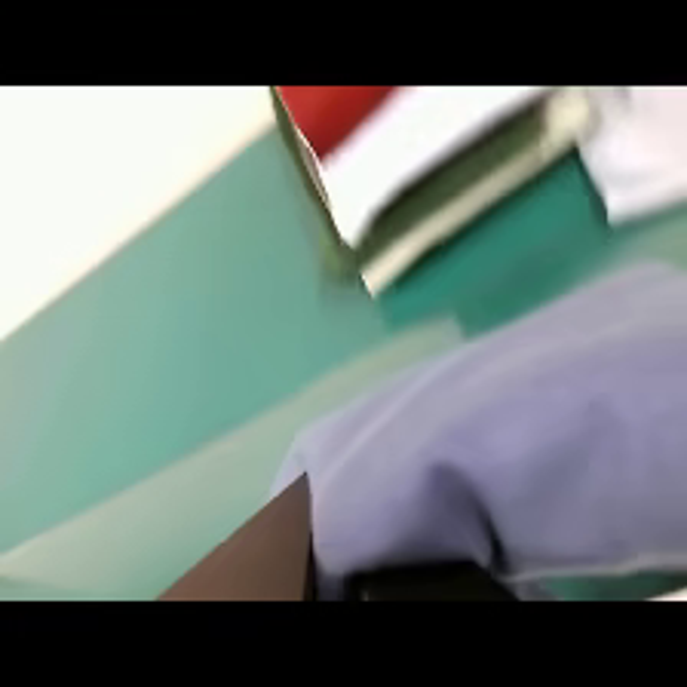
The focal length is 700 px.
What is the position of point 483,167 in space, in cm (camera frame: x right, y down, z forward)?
(11.5, -13.3, 43.7)

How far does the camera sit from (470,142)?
0.42 m

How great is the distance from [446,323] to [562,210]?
106 mm

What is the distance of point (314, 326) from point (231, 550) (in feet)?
1.50

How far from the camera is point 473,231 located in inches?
19.38

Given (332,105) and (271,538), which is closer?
(271,538)

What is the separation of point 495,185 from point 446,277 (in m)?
0.08

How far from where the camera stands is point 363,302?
0.55 meters

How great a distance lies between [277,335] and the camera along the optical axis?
1.950 feet

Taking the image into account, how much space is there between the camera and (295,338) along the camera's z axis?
58.1cm

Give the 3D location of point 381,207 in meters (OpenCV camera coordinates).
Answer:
(0.052, -0.110, 0.441)

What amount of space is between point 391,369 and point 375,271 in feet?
0.23

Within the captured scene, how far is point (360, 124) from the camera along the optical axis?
1.383 feet

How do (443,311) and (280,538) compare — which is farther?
(443,311)

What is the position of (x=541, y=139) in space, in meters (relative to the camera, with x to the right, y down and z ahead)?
(0.149, -0.149, 0.432)

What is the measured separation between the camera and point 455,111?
1.352 ft

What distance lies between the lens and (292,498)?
14.8cm

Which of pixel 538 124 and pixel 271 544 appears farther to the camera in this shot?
pixel 538 124

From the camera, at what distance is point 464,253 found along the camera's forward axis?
500mm

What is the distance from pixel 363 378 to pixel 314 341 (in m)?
0.06

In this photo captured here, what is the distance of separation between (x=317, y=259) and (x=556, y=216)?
0.20 m
